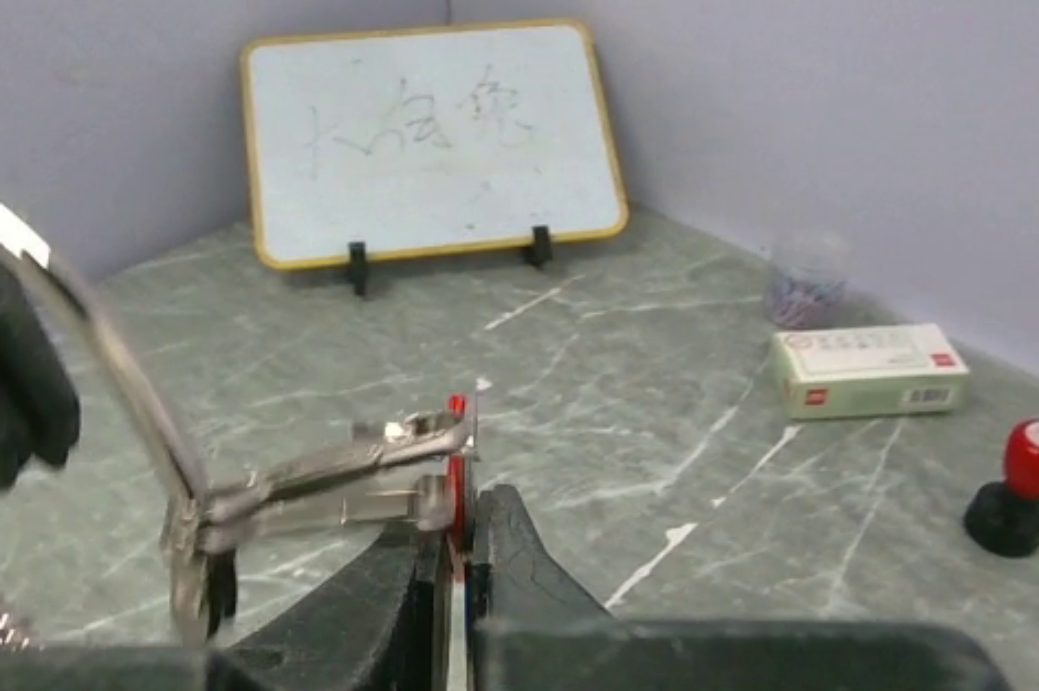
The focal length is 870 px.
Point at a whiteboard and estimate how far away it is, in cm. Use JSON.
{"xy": [428, 141], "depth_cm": 71.7}
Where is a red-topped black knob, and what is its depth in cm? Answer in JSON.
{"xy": [1004, 520], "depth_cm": 47.5}
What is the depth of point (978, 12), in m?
0.543
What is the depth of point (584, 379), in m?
0.605
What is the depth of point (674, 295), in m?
0.682
